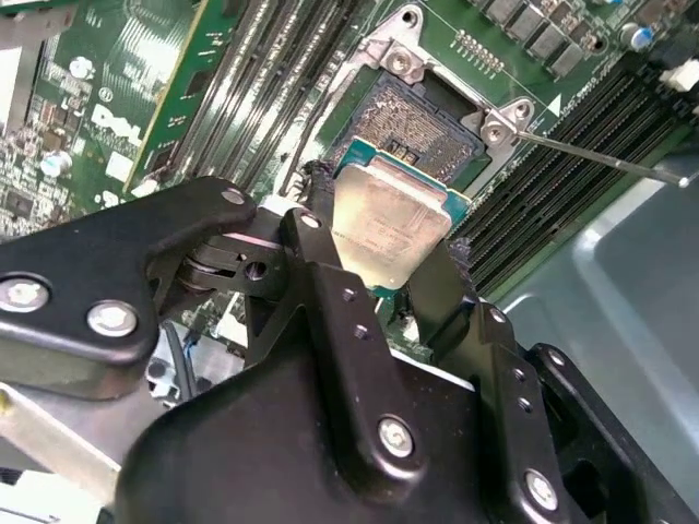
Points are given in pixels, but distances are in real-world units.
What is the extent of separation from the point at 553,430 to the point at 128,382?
93 millimetres

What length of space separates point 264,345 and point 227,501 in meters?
0.05

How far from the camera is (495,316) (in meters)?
0.12

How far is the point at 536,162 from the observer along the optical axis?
0.579ft

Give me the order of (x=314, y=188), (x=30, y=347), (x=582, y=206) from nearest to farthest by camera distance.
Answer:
1. (x=30, y=347)
2. (x=314, y=188)
3. (x=582, y=206)

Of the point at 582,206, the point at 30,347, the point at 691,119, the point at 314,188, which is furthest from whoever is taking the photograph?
the point at 582,206

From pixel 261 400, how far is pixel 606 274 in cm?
16.7

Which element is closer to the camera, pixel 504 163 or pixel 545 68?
pixel 545 68

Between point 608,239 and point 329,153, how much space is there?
0.416ft

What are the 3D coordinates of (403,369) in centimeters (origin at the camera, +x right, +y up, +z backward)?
(1.1, -2.2, -8.7)

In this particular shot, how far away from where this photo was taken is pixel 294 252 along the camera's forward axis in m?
0.10

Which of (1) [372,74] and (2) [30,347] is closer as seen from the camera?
(2) [30,347]

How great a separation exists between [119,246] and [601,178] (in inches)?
7.26

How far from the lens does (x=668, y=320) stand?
147 mm

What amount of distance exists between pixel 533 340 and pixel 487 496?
139 mm

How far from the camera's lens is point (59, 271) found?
0.06 m

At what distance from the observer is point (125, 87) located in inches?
6.60

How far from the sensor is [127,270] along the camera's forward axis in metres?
0.07

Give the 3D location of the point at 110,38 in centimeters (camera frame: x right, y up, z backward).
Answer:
(-8.7, 8.1, -15.7)

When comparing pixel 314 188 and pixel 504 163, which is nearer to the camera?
pixel 314 188

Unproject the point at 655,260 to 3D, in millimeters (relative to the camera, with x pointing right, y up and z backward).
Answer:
(118, 0, -164)

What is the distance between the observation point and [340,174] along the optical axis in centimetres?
13.7

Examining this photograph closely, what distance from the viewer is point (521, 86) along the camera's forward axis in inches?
6.38
